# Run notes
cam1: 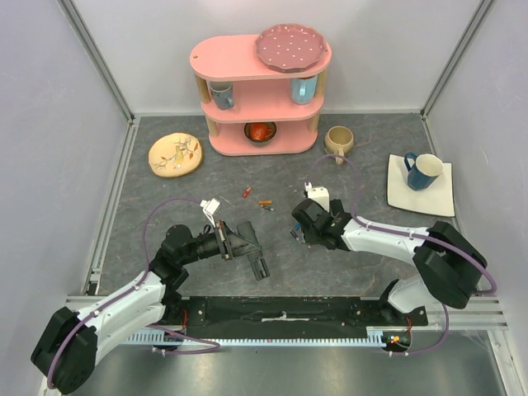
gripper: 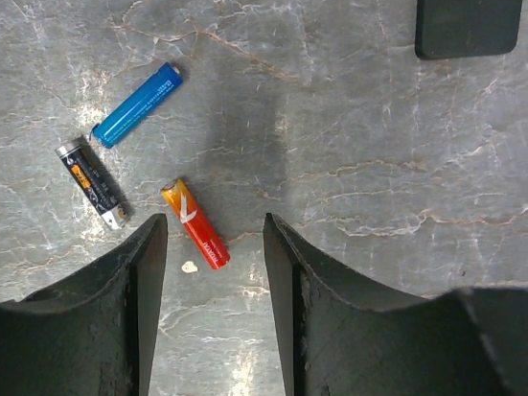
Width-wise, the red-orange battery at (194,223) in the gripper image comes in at 1.0 centimeters.
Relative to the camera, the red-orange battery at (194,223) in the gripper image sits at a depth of 16.2 centimeters.
